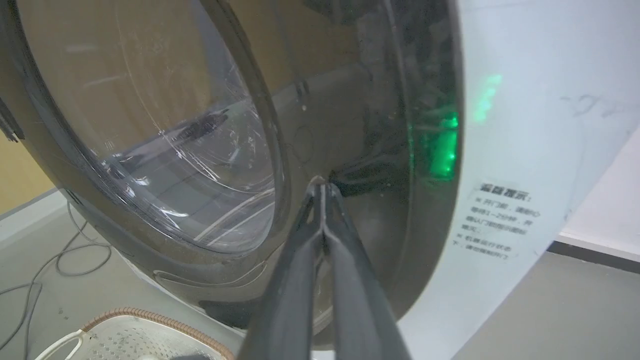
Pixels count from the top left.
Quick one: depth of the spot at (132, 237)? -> 12.7 inches.
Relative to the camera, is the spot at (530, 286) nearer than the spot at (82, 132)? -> No.
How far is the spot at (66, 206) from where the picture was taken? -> 34.2 inches.
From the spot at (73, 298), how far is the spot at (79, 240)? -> 8.8 inches.
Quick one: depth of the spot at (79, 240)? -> 29.0 inches.
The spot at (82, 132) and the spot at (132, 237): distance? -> 5.9 inches.
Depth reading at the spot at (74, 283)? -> 24.5 inches.
